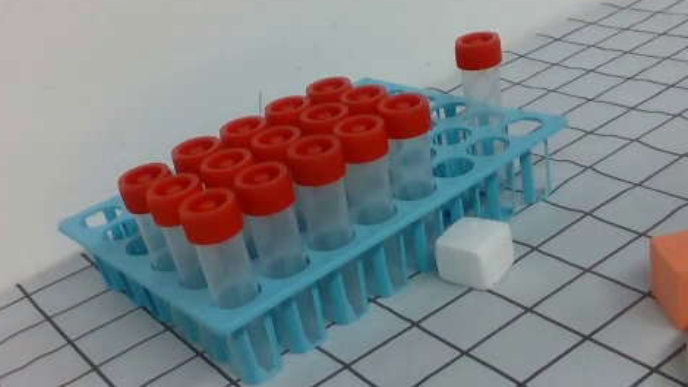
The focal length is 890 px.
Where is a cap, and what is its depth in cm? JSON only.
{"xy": [479, 52], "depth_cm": 54.6}
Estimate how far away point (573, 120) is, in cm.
68.5
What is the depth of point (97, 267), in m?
0.606
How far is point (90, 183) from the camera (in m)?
0.615
